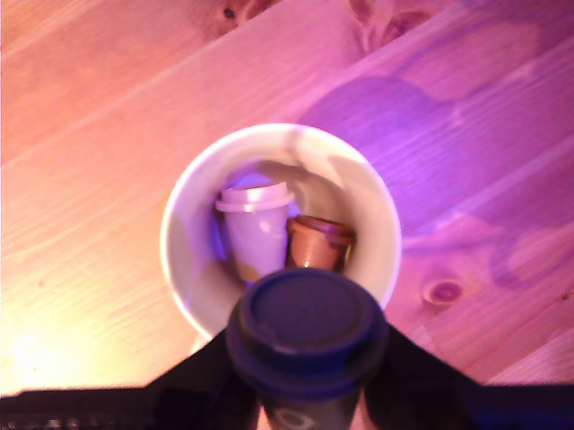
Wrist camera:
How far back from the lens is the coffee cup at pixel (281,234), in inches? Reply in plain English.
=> The camera is separated from the coffee cup at pixel (281,234) by 7.2in.
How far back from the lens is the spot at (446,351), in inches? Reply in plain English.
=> The camera is separated from the spot at (446,351) by 8.7in.
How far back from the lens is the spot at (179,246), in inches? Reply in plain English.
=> The camera is separated from the spot at (179,246) by 5.7in.
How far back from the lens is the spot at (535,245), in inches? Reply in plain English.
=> The camera is separated from the spot at (535,245) by 8.7in.
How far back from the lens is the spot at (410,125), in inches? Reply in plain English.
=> The camera is separated from the spot at (410,125) by 8.4in.
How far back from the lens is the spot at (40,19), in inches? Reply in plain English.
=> The camera is separated from the spot at (40,19) by 7.9in.
